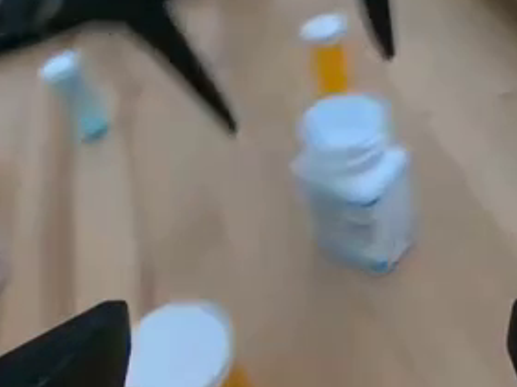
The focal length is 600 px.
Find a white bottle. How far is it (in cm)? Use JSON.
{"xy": [351, 168], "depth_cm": 26.0}
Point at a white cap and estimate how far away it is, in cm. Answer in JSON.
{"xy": [181, 340], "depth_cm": 22.6}
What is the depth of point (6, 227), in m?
0.409
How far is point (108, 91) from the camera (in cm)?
50.1
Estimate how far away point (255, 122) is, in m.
0.419
